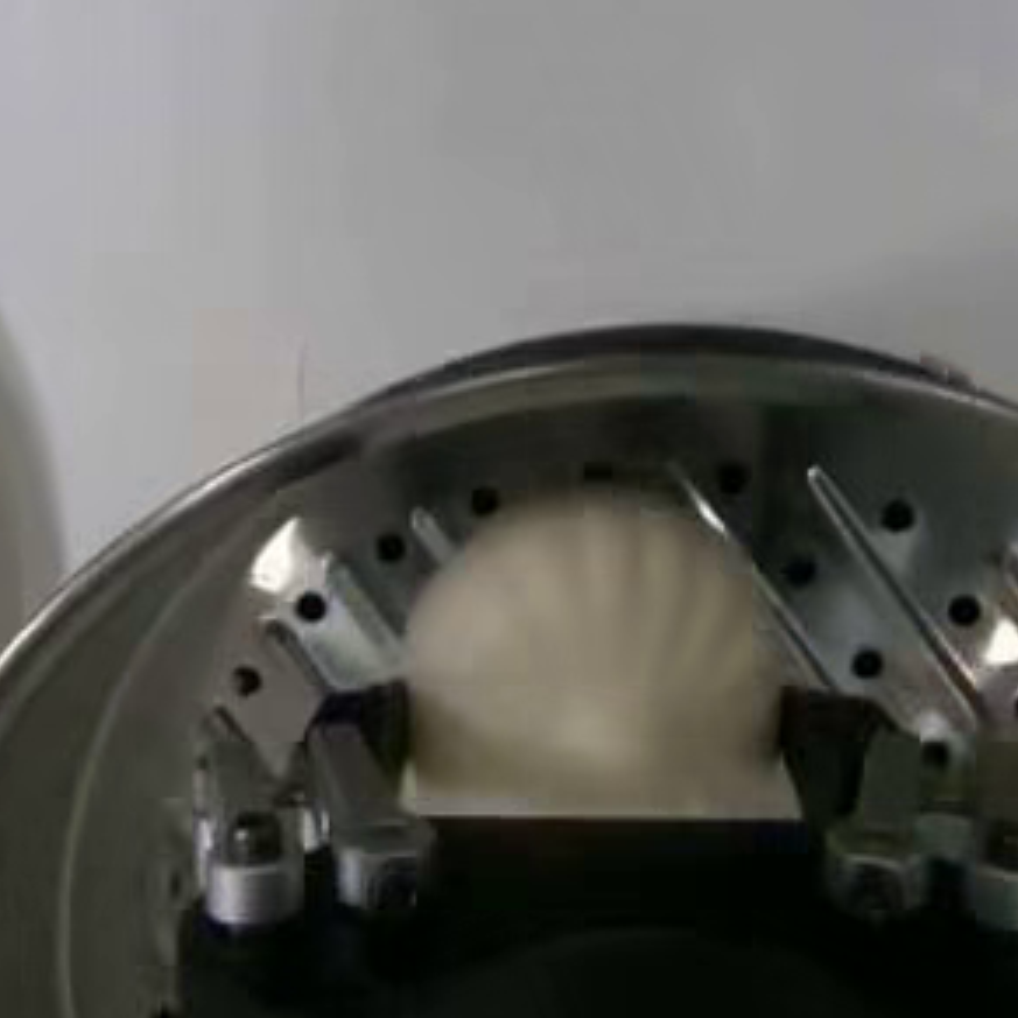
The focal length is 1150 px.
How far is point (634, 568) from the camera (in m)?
0.23
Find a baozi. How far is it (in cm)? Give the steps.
Pixel: (592, 648)
Endpoints: (404, 654), (778, 654)
Apparent size = 778 - 404 = 374 px
Physical size ≈ 7.6 cm
Distance = focal length × physical size / apparent size = 1150 × 7.6 / 374 = 23.4 cm
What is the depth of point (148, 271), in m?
0.40
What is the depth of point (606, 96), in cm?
37.8
